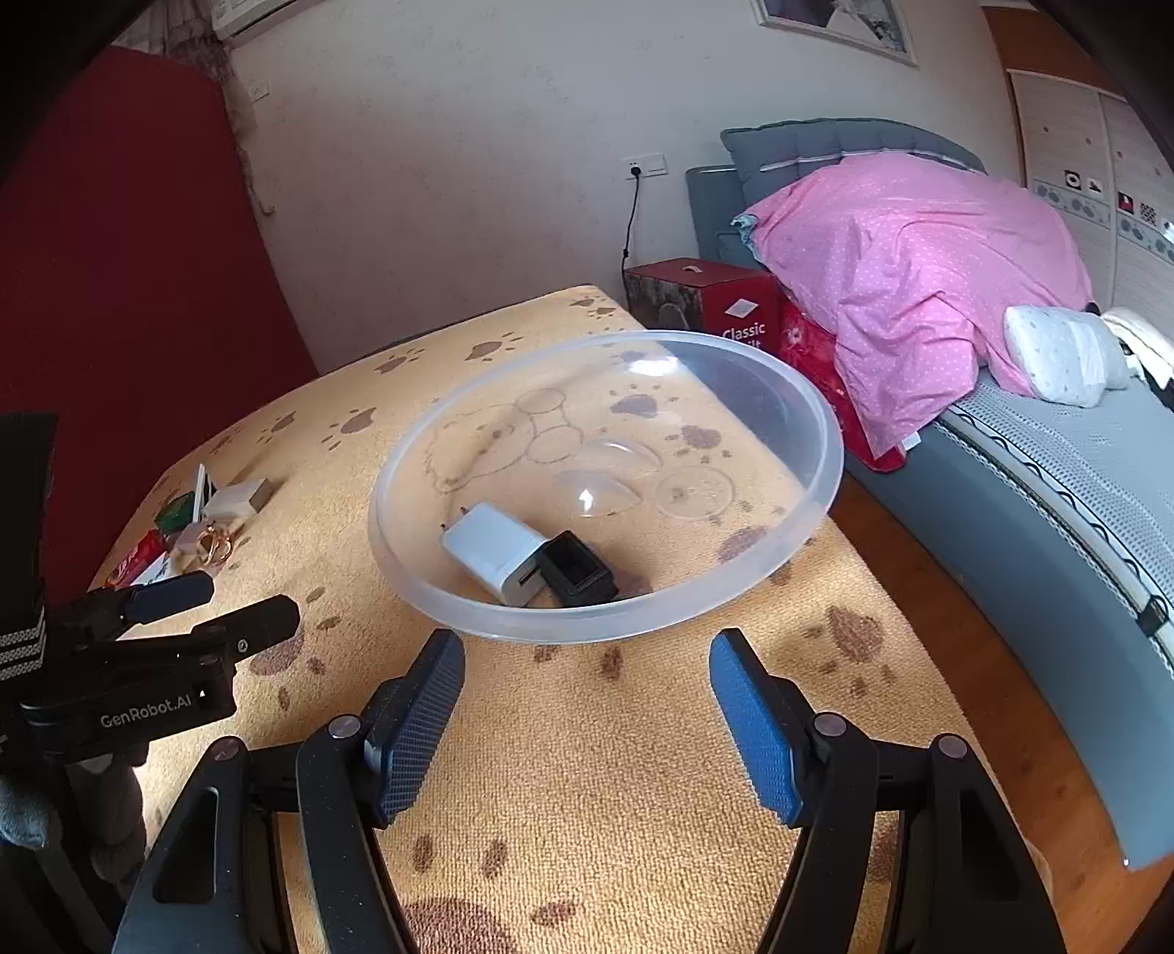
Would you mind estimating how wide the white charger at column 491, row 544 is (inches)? around 1.1in
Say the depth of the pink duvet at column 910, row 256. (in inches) around 26.2in
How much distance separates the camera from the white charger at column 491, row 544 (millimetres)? around 178mm
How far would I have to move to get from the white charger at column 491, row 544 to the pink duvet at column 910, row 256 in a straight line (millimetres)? around 1047mm
